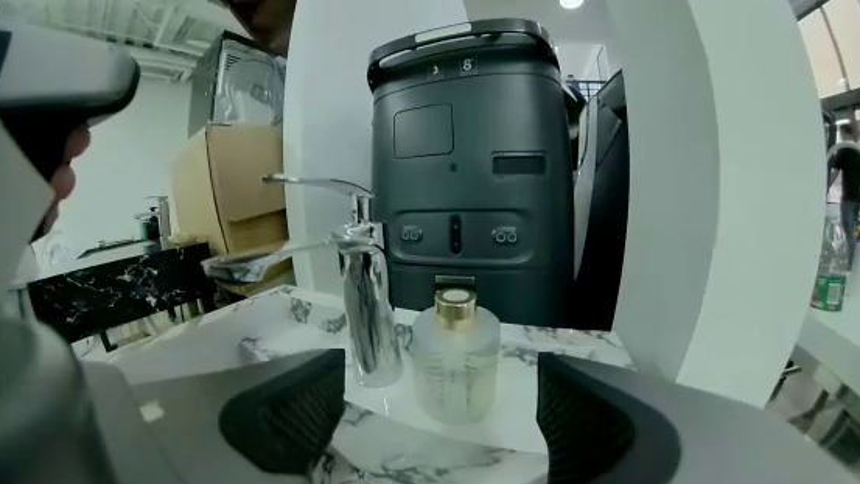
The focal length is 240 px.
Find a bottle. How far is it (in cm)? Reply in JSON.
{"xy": [457, 336], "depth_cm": 15.2}
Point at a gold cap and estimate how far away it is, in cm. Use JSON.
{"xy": [453, 302], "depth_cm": 15.7}
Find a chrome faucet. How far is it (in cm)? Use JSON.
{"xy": [356, 238], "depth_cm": 16.9}
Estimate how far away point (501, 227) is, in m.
0.52
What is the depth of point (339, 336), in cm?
27.0
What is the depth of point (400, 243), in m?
0.60
